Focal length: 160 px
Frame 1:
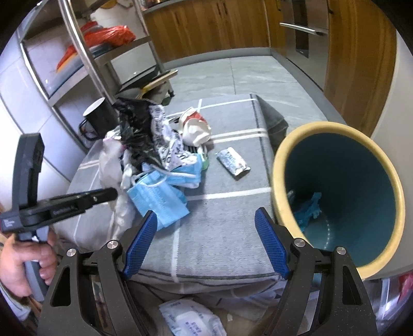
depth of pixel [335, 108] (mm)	459
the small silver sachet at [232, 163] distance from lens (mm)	239
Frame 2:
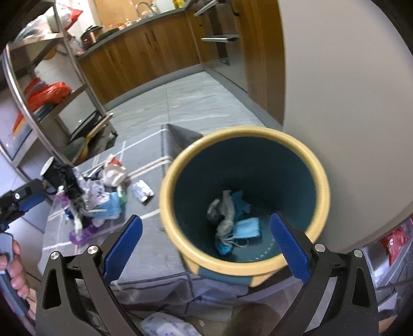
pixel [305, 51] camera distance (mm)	154
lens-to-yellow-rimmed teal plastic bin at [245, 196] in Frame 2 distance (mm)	419
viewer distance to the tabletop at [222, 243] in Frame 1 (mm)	183
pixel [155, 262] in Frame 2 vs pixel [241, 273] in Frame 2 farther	pixel [155, 262] in Frame 2
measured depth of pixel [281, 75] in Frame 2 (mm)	377
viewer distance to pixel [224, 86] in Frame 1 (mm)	906
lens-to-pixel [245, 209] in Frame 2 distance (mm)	405
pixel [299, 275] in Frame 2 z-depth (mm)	60
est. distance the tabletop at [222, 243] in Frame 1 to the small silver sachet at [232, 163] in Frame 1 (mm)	118
